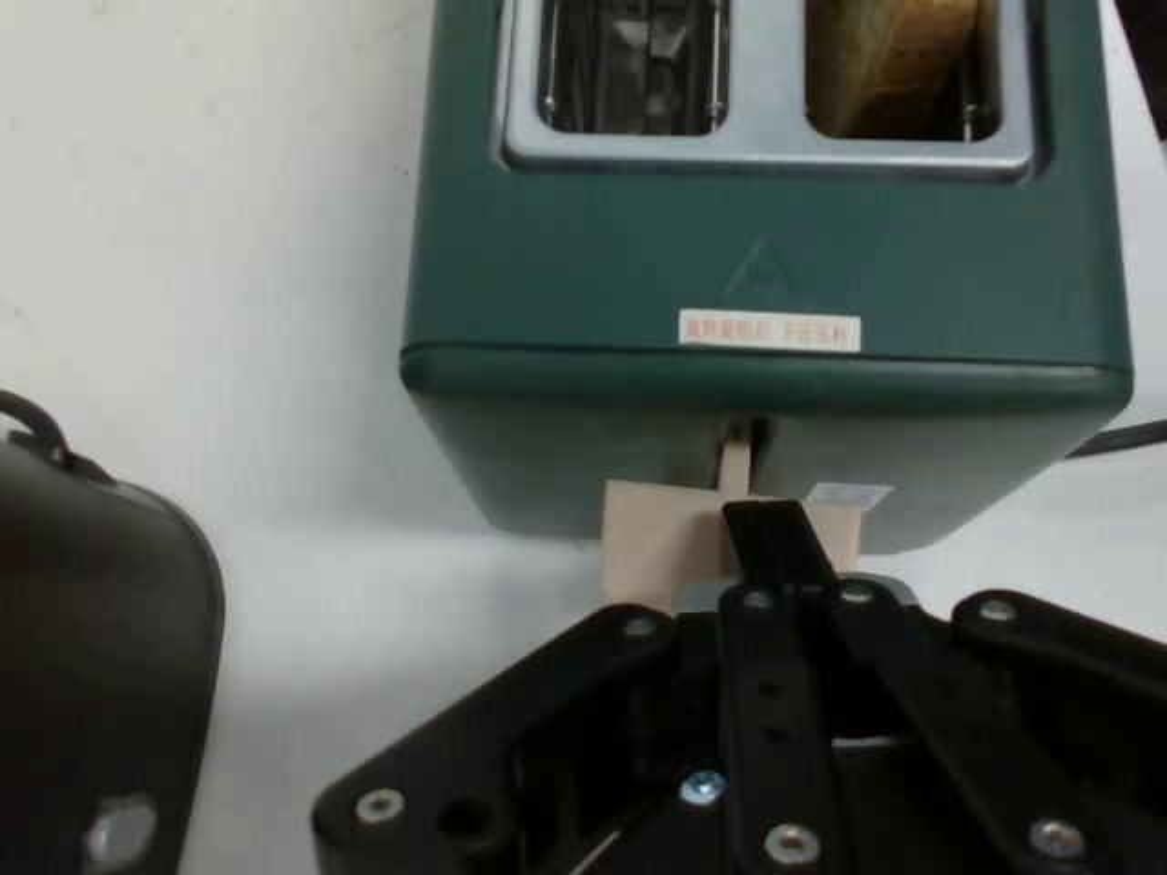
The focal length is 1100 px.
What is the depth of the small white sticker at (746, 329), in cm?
18.3
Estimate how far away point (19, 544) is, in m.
0.231
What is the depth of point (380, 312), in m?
0.356
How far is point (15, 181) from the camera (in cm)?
38.1
